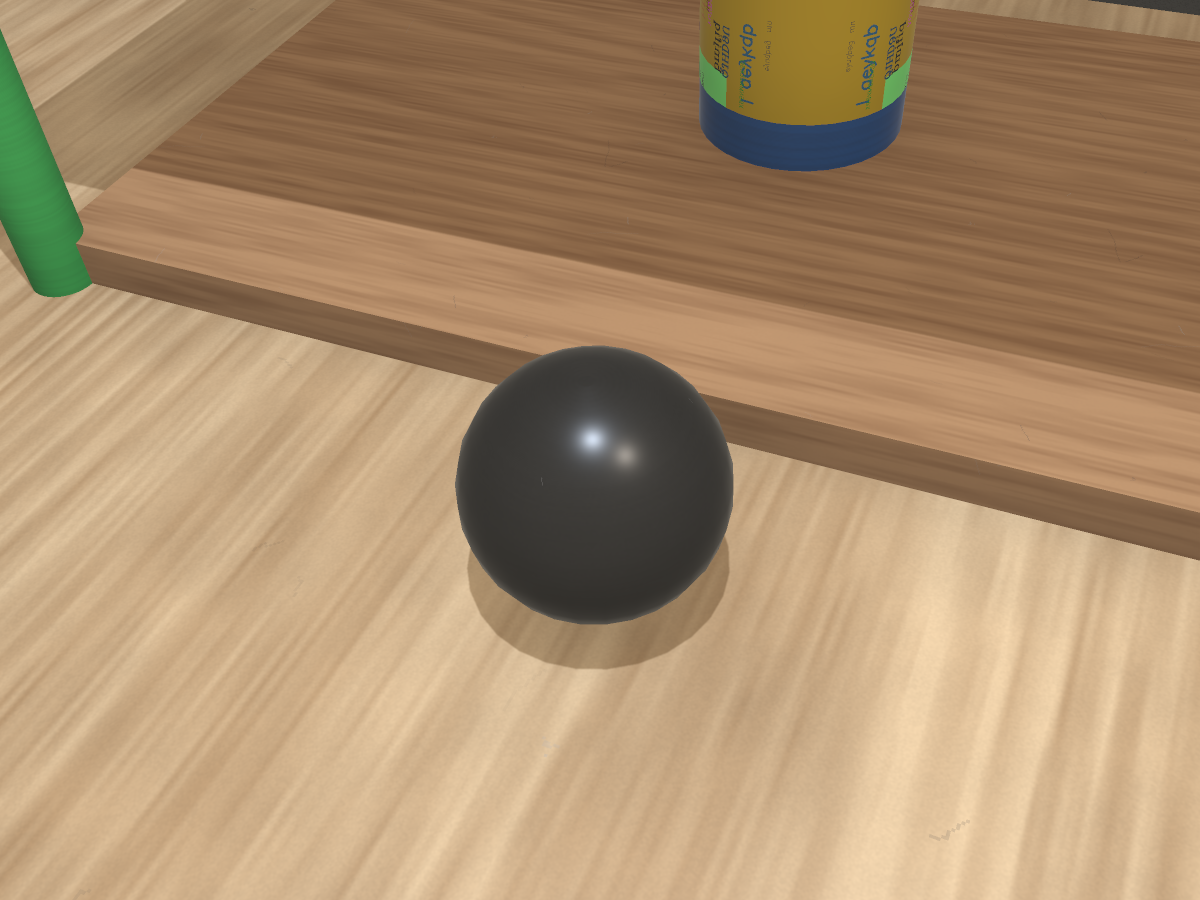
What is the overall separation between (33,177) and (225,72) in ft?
0.439

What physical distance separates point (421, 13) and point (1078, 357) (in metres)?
0.267

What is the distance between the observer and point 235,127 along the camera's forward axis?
388mm

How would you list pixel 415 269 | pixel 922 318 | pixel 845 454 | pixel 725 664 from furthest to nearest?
pixel 415 269
pixel 922 318
pixel 845 454
pixel 725 664

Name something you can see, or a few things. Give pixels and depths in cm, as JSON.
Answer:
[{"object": "ball", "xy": [594, 485], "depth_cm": 22.2}]

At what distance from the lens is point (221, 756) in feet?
0.794

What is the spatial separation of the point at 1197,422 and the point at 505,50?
0.833 ft

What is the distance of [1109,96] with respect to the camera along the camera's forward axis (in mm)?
375

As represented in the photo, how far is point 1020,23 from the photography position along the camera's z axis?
0.411 m

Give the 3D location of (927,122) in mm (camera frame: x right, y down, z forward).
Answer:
(99, -99, 370)

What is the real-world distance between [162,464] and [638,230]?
0.458 ft

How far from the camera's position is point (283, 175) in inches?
14.42

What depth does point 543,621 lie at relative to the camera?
0.858 ft

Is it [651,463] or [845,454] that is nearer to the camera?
[651,463]

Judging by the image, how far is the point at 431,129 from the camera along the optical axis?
38.1 centimetres

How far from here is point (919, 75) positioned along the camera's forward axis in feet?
1.279

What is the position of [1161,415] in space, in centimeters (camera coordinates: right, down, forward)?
(12.7, -0.8, 27.7)

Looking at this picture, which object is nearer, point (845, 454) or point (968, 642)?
point (968, 642)
